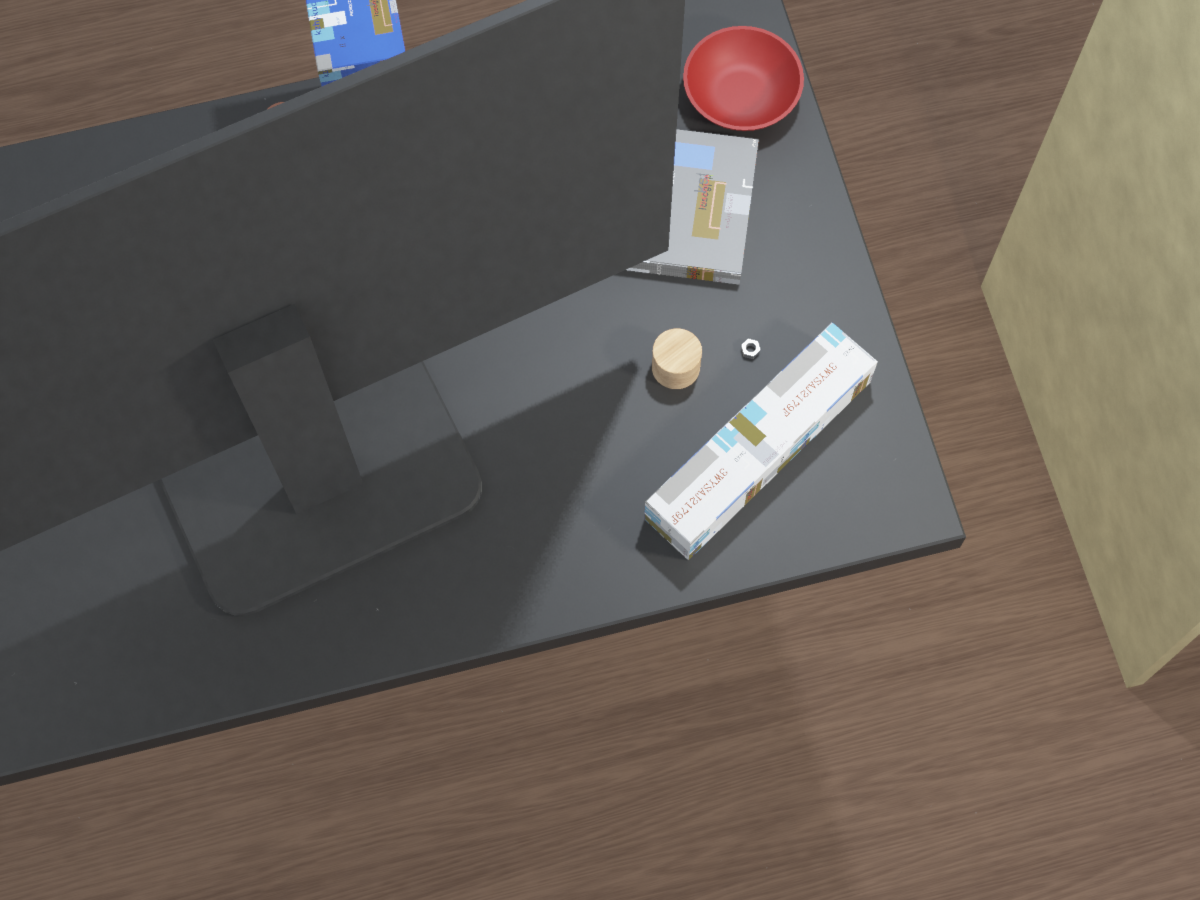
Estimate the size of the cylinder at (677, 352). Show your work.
Actual span ≈ 4.5 cm
Endpoints: (677, 329), (677, 388)
Apparent span = 388 − 329 = 59 px
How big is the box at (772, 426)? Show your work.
Actual span ≈ 20.9 cm
Endpoints: (662, 535), (857, 344)
Apparent span = √((857 − 662)² + (535 − 344)²) = 273 px
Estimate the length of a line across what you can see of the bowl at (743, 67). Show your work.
Actual span ≈ 8.8 cm
Endpoints: (743, 26), (743, 130)
Apparent span = 130 − 26 = 104 px
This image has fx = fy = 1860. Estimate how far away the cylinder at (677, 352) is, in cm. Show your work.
Depth = focal length × actual span ÷ apparent span = 1860 × 4.5 ÷ 59 = 141.9 cm
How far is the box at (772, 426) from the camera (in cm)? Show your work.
Depth = focal length × actual span ÷ apparent span = 1860 × 20.9 ÷ 273 = 142.4 cm
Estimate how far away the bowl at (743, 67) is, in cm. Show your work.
Depth = focal length × actual span ÷ apparent span = 1860 × 8.8 ÷ 104 = 157.4 cm
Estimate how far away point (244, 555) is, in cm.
138.8
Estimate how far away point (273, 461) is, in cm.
129.5
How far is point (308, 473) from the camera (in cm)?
134.2
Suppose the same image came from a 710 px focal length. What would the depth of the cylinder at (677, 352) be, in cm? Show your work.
Depth = focal length × actual span ÷ apparent span = 710 × 4.5 ÷ 59 = 54.2 cm
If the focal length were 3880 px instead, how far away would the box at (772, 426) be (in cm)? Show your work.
Depth = focal length × actual span ÷ apparent span = 3880 × 20.9 ÷ 273 = 297.0 cm
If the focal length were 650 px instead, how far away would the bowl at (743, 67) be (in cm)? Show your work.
Depth = focal length × actual span ÷ apparent span = 650 × 8.8 ÷ 104 = 55.0 cm
